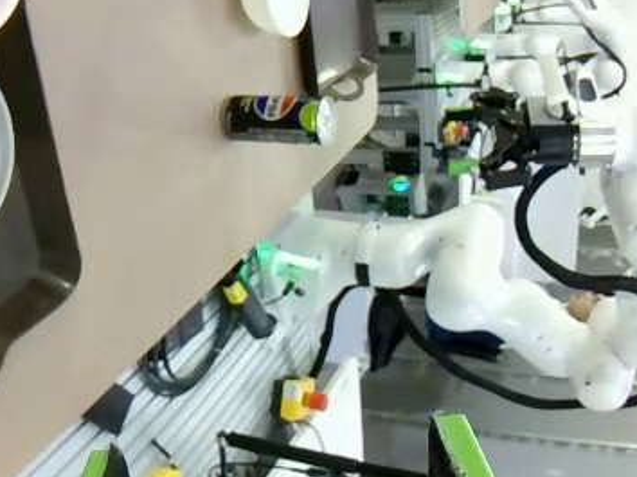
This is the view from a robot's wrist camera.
Checking pixel (207, 17) against pixel (47, 258), the one with less depth is pixel (47, 258).
Straight-line distance, pixel (432, 63) to pixel (47, 258): 243.1 cm.
In camera coordinates, pixel (547, 467) has a depth of 376.0 cm.
The distance from the camera to pixel (71, 355) is 52.8 cm.
